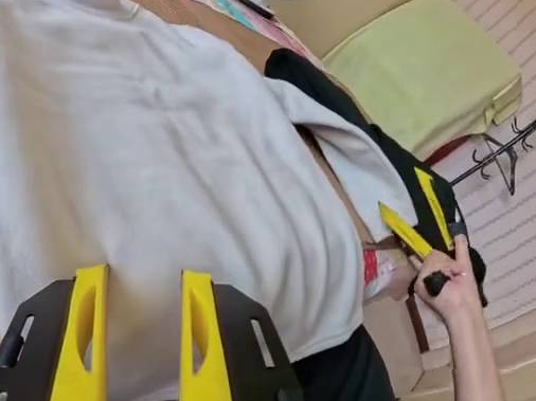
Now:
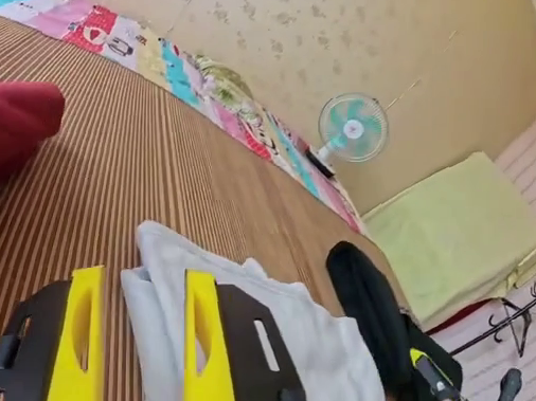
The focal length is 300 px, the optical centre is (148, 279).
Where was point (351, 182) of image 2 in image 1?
[294, 20]
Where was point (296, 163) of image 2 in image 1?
[223, 3]
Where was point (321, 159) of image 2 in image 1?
[256, 2]
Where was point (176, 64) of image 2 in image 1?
out of view
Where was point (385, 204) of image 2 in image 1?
[341, 45]
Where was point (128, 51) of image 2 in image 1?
out of view
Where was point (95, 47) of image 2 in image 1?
out of view
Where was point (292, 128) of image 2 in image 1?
out of view
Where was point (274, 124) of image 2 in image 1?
out of view
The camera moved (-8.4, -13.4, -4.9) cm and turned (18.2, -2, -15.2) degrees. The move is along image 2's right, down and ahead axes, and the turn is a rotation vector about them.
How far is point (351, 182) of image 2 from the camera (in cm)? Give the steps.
Same point in image 1: (294, 20)
Lens distortion: too large to triangulate
Depth by eye ≈ 174.2 cm
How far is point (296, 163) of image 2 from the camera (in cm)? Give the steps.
Same point in image 1: (223, 3)
Lens distortion: too large to triangulate
Depth by eye ≈ 111.5 cm
